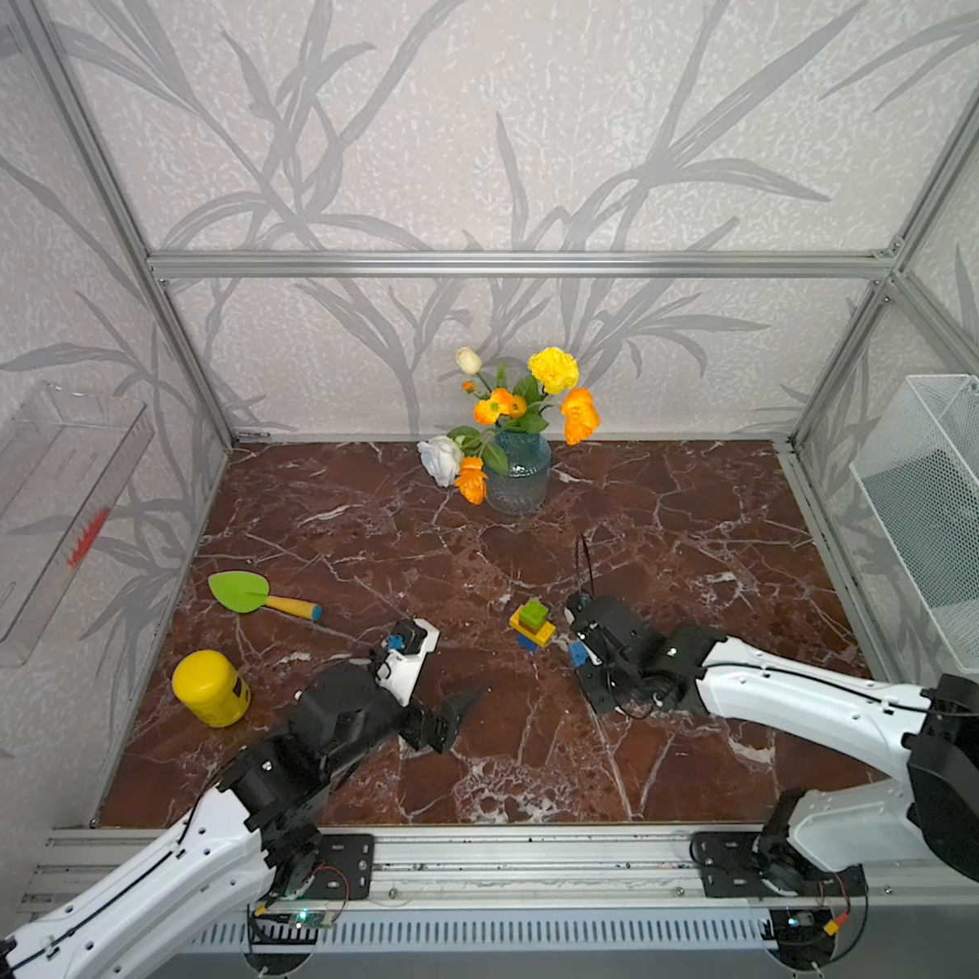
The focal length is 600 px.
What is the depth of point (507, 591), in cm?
100.6
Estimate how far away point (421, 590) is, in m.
1.015
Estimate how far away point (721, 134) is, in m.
0.841
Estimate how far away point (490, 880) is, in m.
0.746
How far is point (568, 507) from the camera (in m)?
1.119
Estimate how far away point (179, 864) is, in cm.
50.8
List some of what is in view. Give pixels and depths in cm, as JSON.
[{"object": "aluminium frame crossbar", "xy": [156, 268], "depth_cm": 95.0}, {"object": "red pen", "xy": [86, 540], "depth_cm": 68.2}, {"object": "green toy shovel", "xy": [239, 591], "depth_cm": 100.4}, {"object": "yellow plastic jar", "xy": [206, 682], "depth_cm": 79.9}]
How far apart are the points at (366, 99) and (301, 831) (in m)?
0.911
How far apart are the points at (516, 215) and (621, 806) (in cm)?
86.4
